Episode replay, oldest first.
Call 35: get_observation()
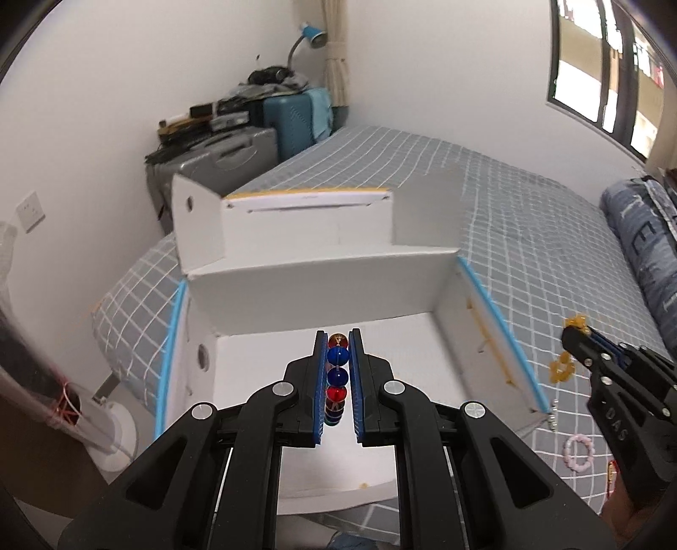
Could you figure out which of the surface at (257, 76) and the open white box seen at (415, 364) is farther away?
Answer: The surface at (257, 76)
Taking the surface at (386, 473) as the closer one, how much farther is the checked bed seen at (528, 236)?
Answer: ~39.2cm
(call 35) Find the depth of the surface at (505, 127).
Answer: ~84.8cm
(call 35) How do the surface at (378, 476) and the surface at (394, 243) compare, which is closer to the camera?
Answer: The surface at (378, 476)
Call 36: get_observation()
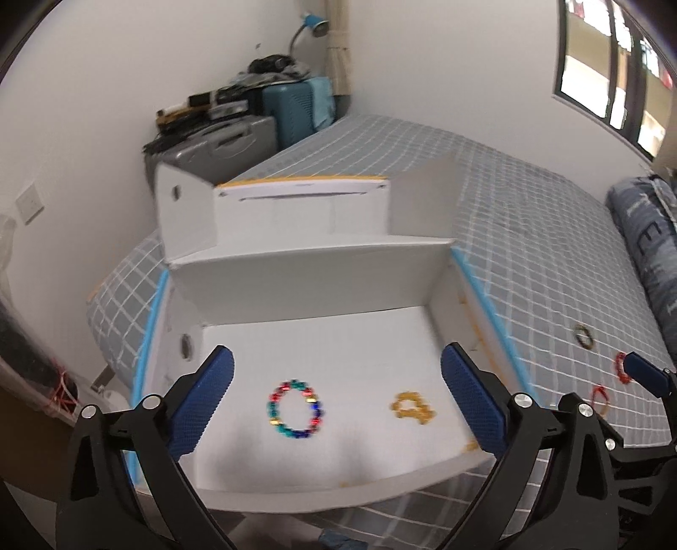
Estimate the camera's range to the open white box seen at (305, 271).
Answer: ~28.6cm
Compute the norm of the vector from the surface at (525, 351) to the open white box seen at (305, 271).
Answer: ~34.9cm
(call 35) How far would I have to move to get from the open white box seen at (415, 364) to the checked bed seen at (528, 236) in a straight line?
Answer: ~59.7cm
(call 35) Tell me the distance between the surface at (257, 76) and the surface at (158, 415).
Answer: ~113.7cm
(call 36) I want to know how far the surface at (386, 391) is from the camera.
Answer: ~28.3cm
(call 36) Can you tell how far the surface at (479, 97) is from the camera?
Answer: ~81.2cm
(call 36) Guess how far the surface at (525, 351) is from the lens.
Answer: ~31.3cm
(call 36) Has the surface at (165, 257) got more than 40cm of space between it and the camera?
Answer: No
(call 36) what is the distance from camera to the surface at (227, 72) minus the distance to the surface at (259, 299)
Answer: ~42.0cm
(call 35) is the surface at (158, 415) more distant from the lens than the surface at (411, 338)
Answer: No
